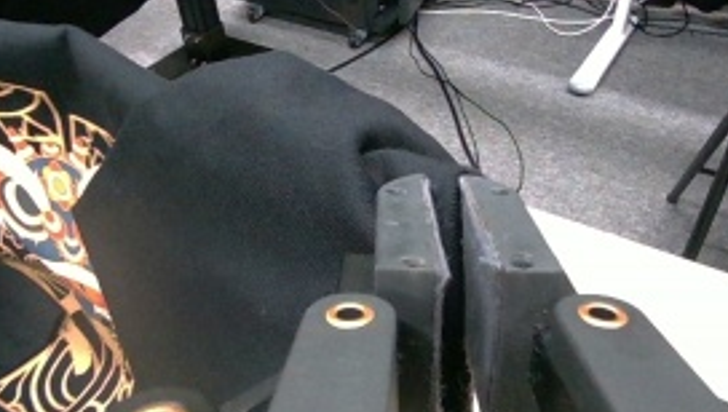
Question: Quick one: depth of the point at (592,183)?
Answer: 1373 mm from the camera.

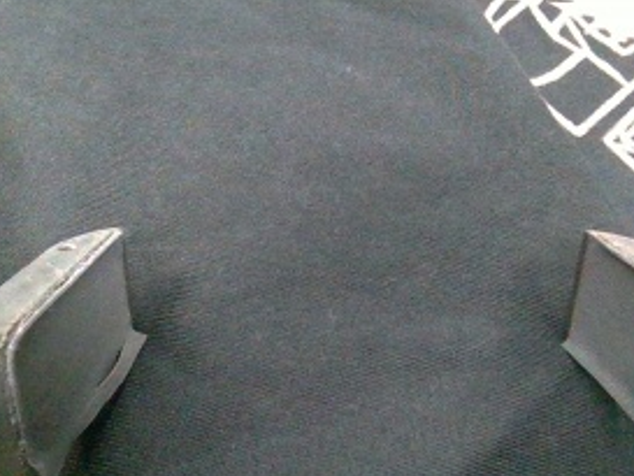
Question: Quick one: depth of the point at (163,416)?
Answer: 84 mm from the camera.

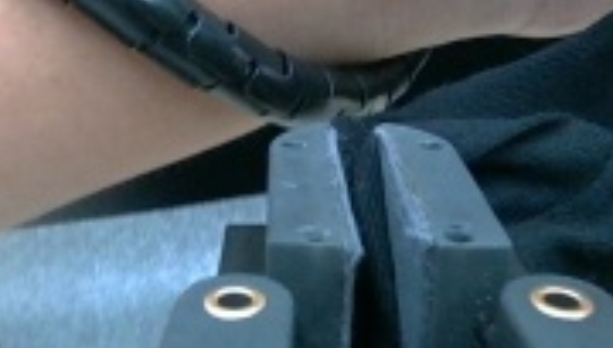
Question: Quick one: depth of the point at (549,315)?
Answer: 70 mm from the camera.

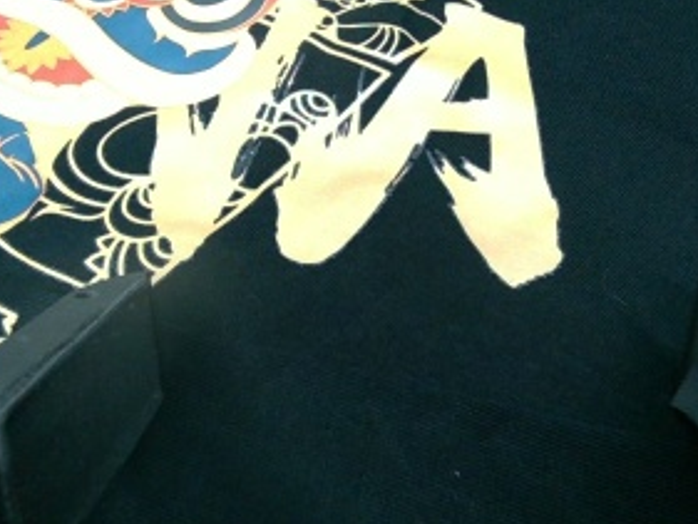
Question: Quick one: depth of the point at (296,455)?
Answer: 89 mm from the camera.

